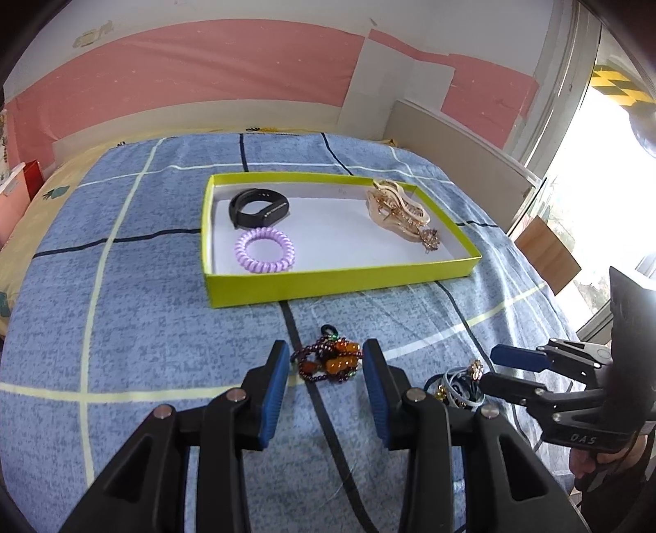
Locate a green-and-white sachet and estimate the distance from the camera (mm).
I can't tell, because I don't see any green-and-white sachet.
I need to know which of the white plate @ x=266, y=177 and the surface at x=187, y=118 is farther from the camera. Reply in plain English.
There isn't a white plate in this view.
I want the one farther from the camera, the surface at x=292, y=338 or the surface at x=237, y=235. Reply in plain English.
The surface at x=237, y=235 is farther.
